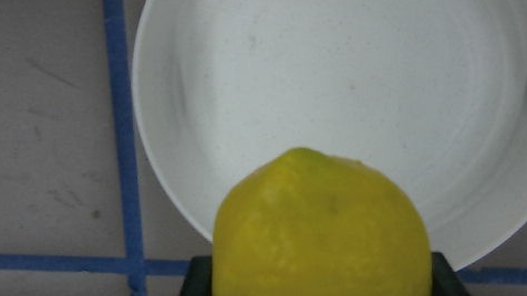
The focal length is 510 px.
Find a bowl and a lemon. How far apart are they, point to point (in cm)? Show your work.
Bowl: at (362, 7), depth ≈ 23.8 cm
Lemon: at (321, 277), depth ≈ 11.7 cm
Difference in the image plane ≈ 8.8 cm
Depth difference = 23.8 − 11.7 = 12.1 cm
Distance = √(difference in the image plane² + depth difference²) = √(8.8² + 12.1²) = 15.0 cm
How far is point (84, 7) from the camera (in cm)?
24.7
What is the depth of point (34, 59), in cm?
25.5
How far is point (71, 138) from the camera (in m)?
0.265
